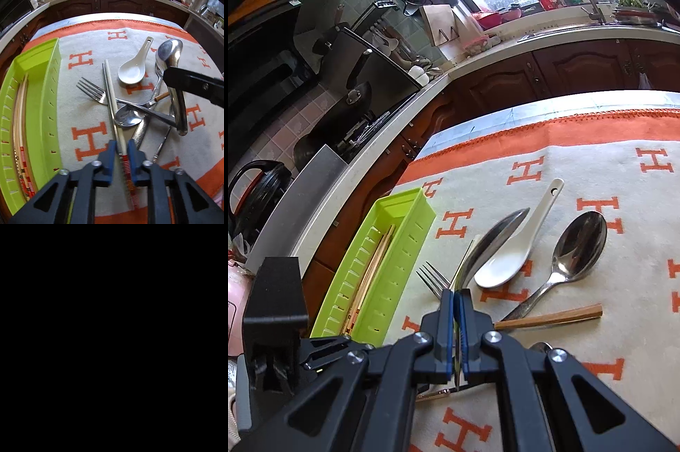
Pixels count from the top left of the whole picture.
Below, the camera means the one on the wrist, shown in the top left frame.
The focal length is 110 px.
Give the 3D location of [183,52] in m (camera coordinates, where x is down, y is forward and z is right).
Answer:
(-0.170, 0.209, 0.191)

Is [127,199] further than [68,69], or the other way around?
[68,69]

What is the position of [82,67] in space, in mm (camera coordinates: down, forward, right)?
(-79, 169, -53)

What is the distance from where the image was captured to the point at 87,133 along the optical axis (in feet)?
0.43

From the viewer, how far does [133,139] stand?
4.48 inches

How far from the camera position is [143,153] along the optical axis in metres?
0.09

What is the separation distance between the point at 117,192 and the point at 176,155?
9.7 cm

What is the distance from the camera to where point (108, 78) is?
0.508ft

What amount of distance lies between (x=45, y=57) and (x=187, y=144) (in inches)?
12.02

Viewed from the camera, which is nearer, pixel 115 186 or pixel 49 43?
pixel 115 186

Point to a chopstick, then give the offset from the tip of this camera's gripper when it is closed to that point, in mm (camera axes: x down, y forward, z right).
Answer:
(115, 107), offset (-47, 10, -5)

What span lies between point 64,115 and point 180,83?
0.468 ft

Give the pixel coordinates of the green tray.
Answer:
(40,96)

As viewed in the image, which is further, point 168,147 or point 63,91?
point 63,91

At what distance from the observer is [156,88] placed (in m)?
0.15

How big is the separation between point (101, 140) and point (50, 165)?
7.0 cm

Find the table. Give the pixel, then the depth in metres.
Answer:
(88, 96), 0.149 metres

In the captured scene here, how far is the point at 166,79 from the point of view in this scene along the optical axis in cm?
8.2

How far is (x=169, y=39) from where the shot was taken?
8.98 inches

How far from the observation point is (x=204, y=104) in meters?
0.15
